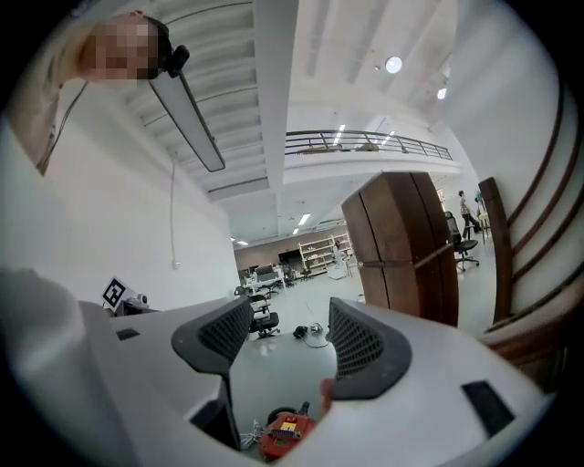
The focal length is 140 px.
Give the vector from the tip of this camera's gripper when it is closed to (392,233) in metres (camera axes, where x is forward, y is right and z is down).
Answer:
(0.088, 0.171, -0.049)

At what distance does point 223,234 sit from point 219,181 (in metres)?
1.100

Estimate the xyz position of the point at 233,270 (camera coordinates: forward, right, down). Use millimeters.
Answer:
(2734, -1250, 830)

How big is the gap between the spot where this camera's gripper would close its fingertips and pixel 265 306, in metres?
2.962

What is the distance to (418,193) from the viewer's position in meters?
0.185

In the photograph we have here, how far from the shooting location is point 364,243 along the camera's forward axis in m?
0.270

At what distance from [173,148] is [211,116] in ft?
2.017

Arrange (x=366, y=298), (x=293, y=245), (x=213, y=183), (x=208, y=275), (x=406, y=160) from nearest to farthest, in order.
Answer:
(x=366, y=298) → (x=208, y=275) → (x=213, y=183) → (x=406, y=160) → (x=293, y=245)

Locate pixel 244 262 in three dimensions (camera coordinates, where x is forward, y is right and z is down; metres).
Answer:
(4.865, -1.770, 1.140)

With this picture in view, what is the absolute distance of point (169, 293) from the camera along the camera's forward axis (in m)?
0.907

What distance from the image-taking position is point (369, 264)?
0.265 meters

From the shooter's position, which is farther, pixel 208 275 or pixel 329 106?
pixel 329 106

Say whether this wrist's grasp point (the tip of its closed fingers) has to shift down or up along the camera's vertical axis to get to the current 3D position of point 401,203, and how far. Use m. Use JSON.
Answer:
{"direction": "up", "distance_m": 0.096}

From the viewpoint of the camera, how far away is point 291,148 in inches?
107.59

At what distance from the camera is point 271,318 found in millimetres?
2175

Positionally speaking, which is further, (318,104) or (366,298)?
(318,104)

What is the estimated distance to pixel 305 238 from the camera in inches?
211.83

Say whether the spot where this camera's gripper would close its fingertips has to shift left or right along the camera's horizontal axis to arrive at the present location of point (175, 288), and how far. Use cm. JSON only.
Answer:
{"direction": "left", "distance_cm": 108.4}

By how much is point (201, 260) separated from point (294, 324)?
2.172 m

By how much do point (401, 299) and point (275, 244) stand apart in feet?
16.539

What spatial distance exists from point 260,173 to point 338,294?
11.779 ft

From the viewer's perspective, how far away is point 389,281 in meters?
0.213

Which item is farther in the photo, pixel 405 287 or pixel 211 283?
pixel 211 283

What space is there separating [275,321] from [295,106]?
13.618 feet

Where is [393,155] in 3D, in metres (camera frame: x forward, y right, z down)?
(2.544, 2.386, -1.784)

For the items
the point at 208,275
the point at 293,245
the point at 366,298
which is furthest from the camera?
the point at 293,245

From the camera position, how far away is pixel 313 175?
7.771 ft
